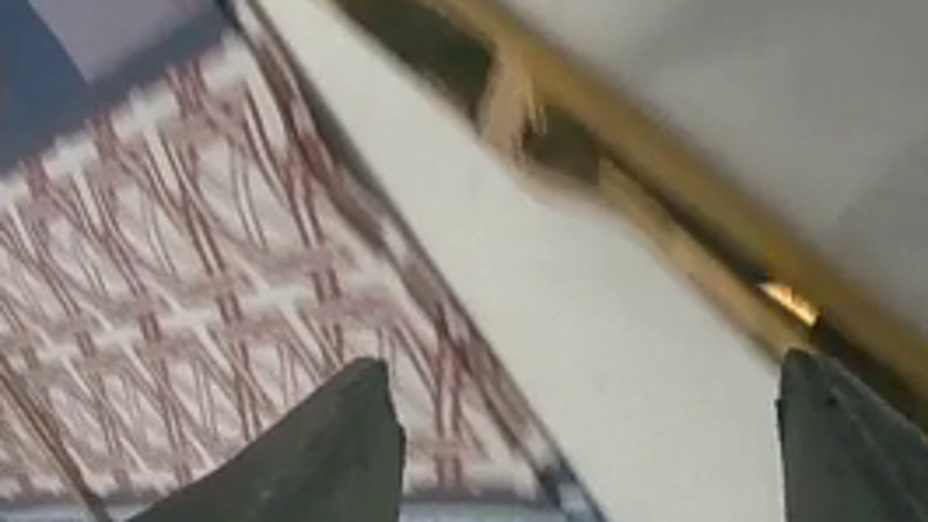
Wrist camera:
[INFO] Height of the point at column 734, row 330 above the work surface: 0.0 cm
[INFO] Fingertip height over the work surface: 2.6 cm
